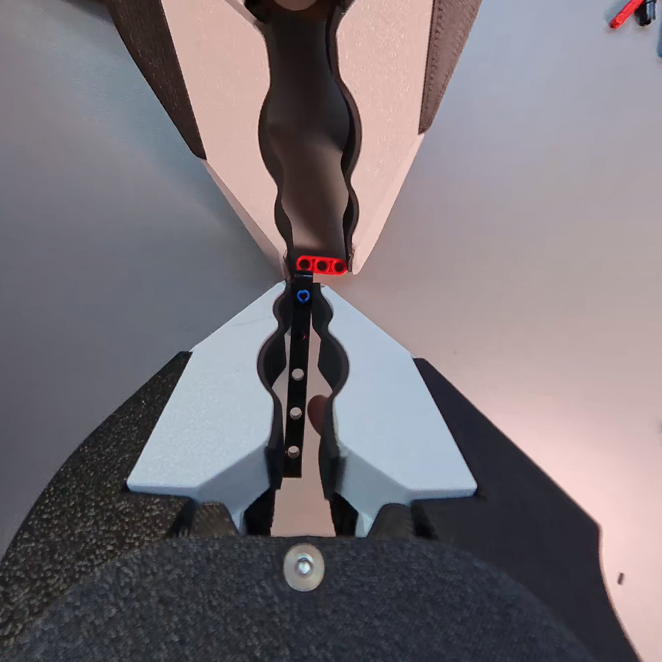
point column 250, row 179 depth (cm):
11.6
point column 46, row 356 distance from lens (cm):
15.8
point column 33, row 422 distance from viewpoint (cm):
16.1
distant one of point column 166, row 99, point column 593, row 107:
point column 593, row 107
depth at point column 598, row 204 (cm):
17.7
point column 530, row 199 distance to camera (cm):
17.4
